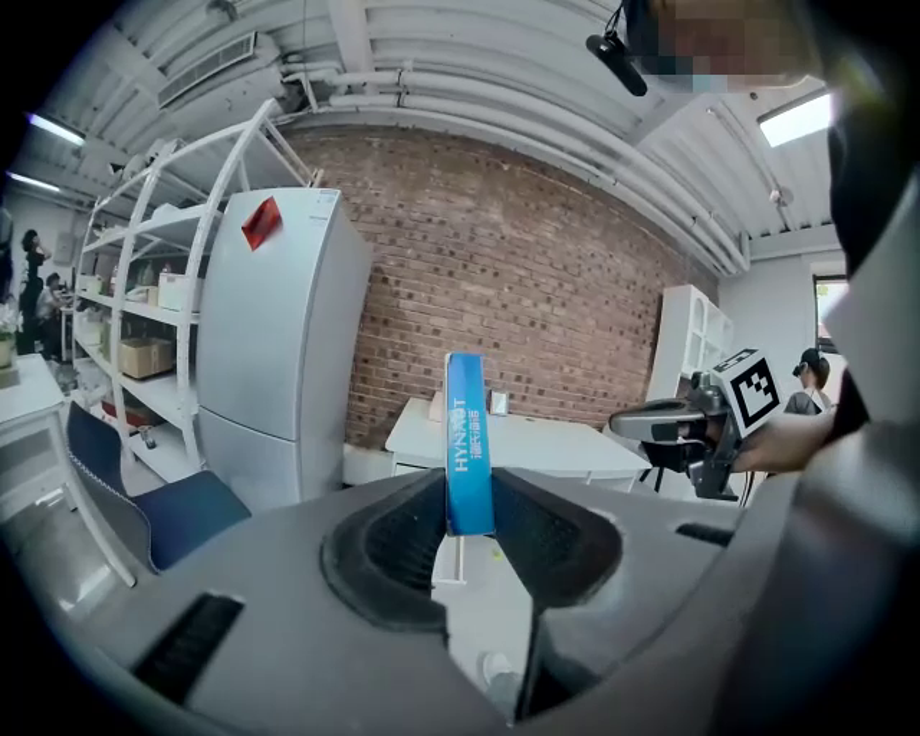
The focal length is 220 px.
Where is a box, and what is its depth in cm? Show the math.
Pixel: (466, 447)
Edge pixels: (446, 444), (488, 443)
Size in pixels = sqrt((488 - 446)^2 + (444 - 443)^2) = 42 px
Physical size: about 2.3 cm
Depth = focal length * physical size / size in pixels = 220 * 2.3 / 42 = 12.0 cm
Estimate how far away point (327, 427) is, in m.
0.877
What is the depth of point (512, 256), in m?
1.224
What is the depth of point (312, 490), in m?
0.754
